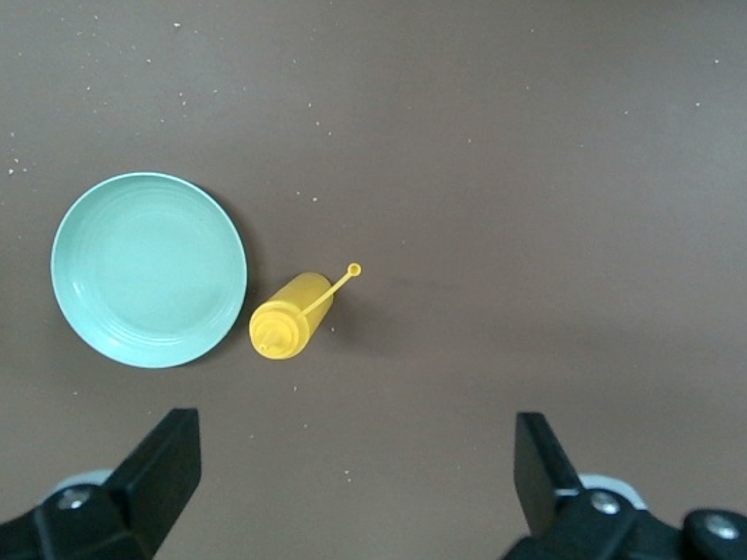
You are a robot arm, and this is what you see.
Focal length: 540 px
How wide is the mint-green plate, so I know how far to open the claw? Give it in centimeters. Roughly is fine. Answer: My estimate is 20 centimeters.
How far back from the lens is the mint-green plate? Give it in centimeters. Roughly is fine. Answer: Approximately 56 centimeters.
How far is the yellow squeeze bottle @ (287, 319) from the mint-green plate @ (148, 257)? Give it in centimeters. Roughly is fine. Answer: About 23 centimeters.
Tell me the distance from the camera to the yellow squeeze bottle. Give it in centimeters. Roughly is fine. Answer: Approximately 41 centimeters.
